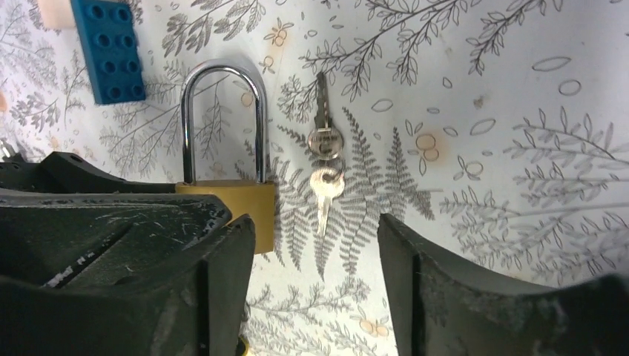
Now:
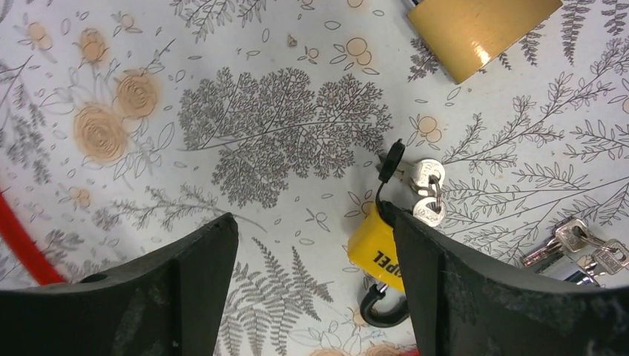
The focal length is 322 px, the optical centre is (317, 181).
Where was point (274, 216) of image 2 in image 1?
hidden
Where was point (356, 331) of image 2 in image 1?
out of view
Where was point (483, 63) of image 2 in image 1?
hidden
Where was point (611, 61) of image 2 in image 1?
[349, 291]
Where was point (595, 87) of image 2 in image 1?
[340, 303]
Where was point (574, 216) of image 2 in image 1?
out of view
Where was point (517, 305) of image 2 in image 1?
on the gripper
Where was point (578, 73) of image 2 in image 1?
[328, 288]
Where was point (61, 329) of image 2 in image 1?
on the gripper
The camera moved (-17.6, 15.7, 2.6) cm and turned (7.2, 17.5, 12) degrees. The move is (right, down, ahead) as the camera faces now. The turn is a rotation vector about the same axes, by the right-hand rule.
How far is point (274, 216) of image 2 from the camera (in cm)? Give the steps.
In image 1: hidden, so can't triangulate
Depth ≈ 21.4 cm
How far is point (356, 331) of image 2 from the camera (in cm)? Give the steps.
In image 1: out of view, so can't triangulate
Depth ≈ 23.0 cm
